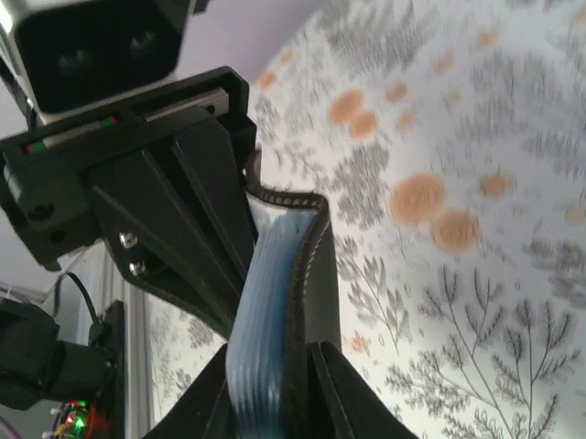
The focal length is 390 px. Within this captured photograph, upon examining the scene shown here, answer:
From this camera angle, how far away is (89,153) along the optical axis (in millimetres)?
124

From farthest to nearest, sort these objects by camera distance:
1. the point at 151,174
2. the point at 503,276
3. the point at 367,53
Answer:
the point at 367,53 → the point at 503,276 → the point at 151,174

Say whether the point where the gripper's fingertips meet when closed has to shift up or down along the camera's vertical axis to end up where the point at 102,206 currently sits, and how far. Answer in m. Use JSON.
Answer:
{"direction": "up", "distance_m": 0.039}

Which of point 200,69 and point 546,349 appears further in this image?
point 200,69

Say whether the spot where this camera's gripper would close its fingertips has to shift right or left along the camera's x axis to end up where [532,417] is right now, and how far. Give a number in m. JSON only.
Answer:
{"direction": "right", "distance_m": 0.117}

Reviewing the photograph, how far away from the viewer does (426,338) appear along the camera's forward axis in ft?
0.79

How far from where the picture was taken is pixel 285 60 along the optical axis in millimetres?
522

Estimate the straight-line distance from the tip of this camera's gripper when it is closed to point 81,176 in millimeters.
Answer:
86

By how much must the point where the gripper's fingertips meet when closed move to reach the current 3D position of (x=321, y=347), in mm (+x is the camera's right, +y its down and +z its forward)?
(9, -7, -9)

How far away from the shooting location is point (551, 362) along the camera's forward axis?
19.6cm

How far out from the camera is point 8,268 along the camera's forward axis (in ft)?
2.23

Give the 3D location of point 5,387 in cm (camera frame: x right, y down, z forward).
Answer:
(-26.9, 15.7, 35.0)

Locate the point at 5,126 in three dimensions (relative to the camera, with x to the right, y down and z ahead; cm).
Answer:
(-40.6, -13.1, 53.1)

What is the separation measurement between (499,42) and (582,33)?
0.175ft

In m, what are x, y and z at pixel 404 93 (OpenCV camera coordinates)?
(0.096, -0.110, 0.347)

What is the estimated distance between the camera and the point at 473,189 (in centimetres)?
26.4

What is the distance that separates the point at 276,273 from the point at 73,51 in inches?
2.75

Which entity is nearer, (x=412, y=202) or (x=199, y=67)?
(x=412, y=202)

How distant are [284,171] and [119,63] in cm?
31.1

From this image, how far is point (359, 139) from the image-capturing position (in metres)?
0.36

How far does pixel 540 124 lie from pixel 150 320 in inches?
16.72

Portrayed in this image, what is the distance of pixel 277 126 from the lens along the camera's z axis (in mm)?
461

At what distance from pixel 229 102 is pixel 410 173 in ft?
0.59

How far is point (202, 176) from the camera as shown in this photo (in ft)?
0.44

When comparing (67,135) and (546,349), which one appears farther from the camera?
(546,349)

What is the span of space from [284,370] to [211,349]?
31.6 cm

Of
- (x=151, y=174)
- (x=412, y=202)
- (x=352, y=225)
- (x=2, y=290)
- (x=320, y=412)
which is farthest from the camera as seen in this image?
(x=2, y=290)
